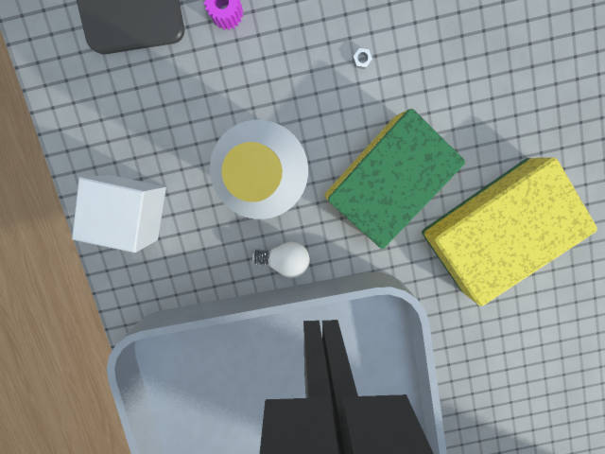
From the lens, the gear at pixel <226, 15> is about 26.1 cm away.
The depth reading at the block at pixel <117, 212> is 25.9 cm.
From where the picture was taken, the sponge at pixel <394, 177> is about 26.5 cm away.
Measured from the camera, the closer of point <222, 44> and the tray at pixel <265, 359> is point <222, 44>.
